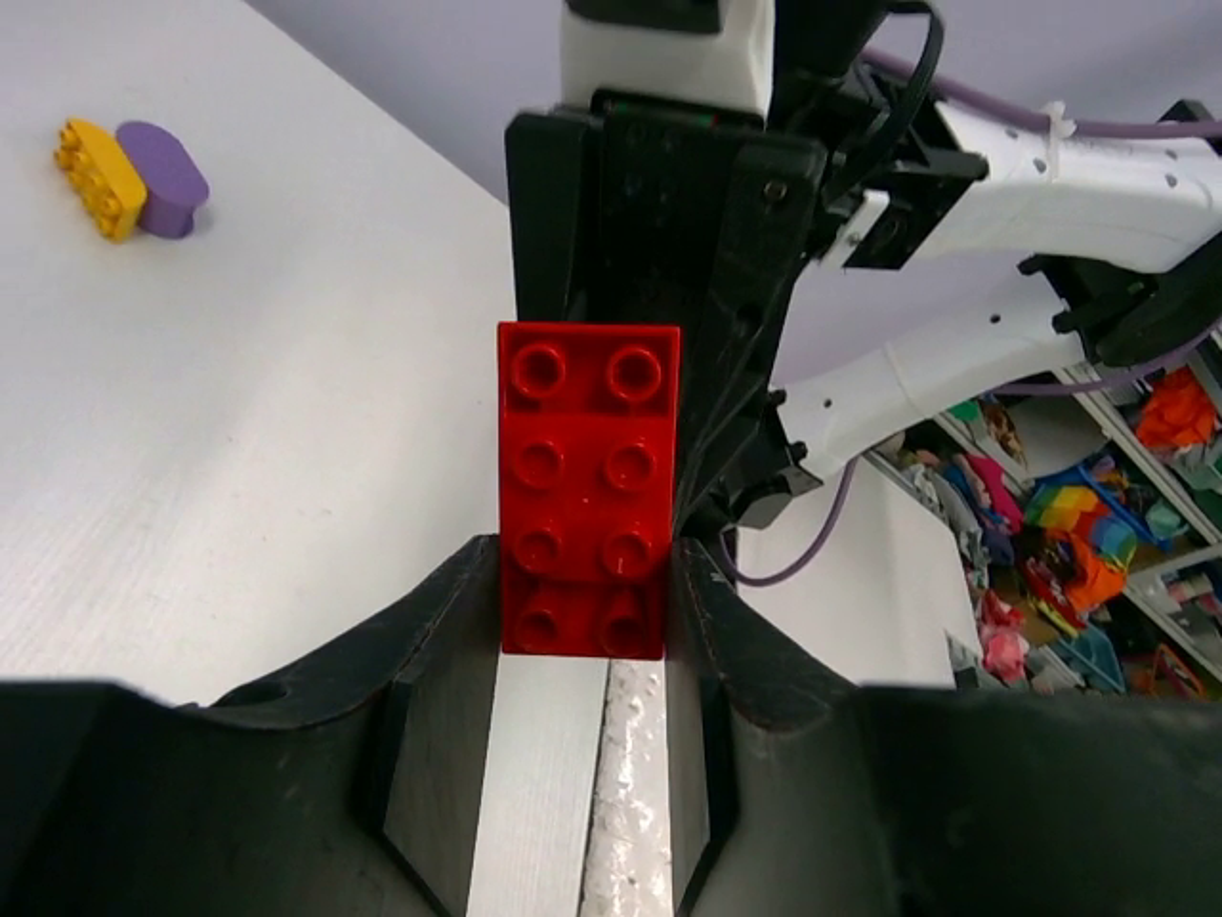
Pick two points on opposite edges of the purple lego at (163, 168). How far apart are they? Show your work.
Physical span: about 6.7 cm
Opposite edges: (152, 125), (181, 236)
Span in the image = sqrt((181 - 152)^2 + (236 - 125)^2) = 115 px
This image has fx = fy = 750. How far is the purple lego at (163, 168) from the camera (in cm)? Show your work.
Depth = focal length * physical span / span in the image = 750 * 6.7 / 115 = 43.7 cm
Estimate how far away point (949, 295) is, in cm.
79.9
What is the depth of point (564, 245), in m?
0.210
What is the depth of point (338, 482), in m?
0.456
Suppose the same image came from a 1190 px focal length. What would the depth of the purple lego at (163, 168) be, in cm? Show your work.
Depth = focal length * physical span / span in the image = 1190 * 6.7 / 115 = 69.3 cm
